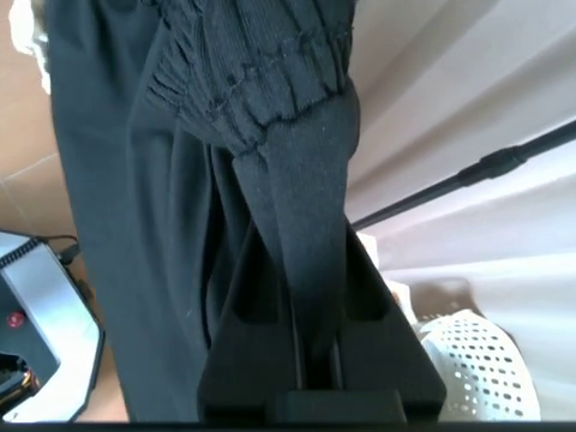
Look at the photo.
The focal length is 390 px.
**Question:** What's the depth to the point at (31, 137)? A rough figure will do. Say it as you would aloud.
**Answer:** one hundred six centimetres

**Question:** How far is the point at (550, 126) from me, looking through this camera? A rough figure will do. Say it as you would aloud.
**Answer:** sixty centimetres

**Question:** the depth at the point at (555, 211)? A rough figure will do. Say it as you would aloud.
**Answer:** seventy-two centimetres

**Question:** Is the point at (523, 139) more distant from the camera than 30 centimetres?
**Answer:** yes

